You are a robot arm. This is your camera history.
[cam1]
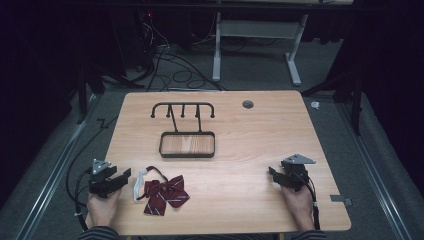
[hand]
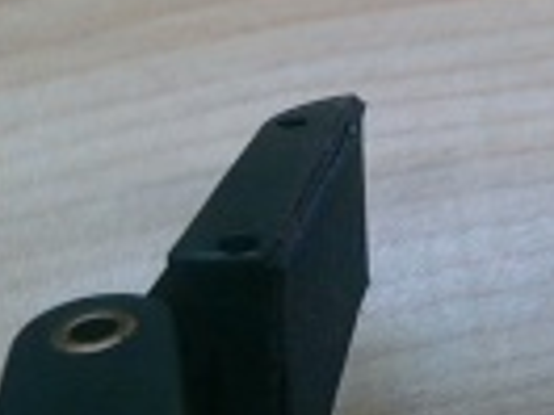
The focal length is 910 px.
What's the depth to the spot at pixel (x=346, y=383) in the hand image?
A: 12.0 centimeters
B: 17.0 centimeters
A
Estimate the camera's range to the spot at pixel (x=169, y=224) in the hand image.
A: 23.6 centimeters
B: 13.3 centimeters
B
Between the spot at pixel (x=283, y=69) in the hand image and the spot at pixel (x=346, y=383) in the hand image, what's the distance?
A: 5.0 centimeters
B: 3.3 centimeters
A
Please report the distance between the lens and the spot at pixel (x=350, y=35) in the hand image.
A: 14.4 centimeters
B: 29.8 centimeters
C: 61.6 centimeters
A
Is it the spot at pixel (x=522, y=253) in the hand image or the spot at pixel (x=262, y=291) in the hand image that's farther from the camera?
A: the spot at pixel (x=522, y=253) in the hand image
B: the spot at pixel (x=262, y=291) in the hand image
A
